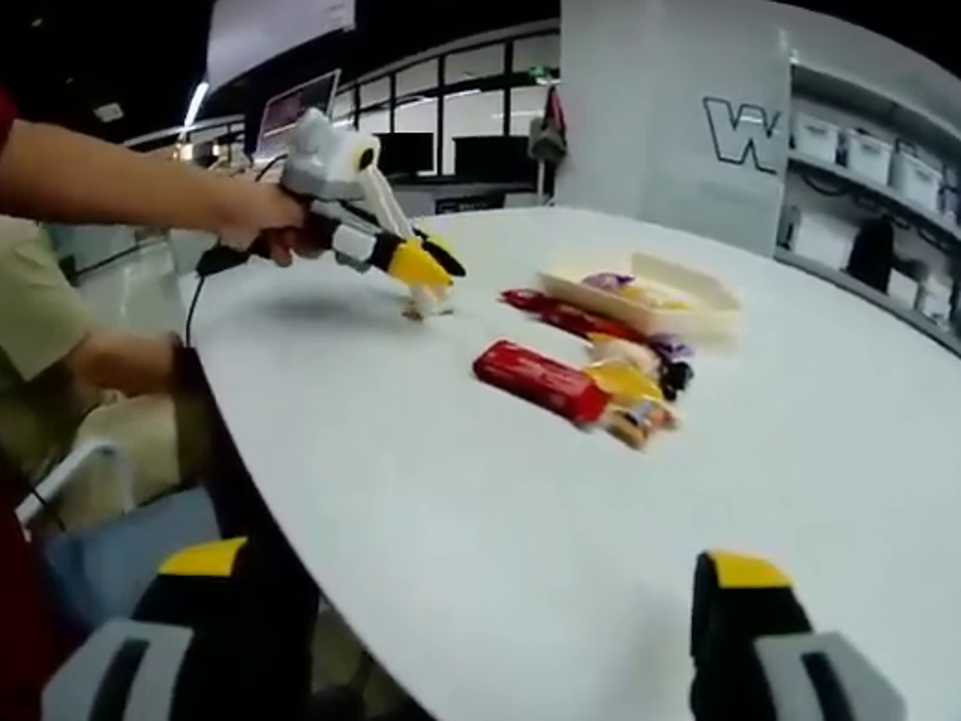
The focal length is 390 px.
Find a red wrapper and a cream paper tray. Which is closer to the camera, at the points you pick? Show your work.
Red wrapper: pixel (519, 371), depth ~ 22.4 cm
Cream paper tray: pixel (712, 316), depth ~ 27.9 cm
Compare the depths: 22.4 < 27.9
Answer: red wrapper
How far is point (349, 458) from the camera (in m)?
0.175
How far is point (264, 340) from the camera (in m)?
0.285
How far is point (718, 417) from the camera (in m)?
0.207
